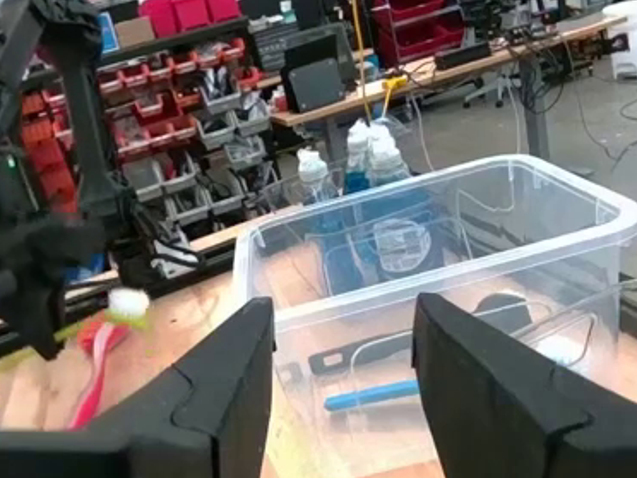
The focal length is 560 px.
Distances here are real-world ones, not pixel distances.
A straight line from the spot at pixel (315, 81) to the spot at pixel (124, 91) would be 0.82m long.
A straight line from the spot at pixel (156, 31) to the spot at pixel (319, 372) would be 2.18m long.
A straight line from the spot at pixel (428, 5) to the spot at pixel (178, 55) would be 3.32m long.
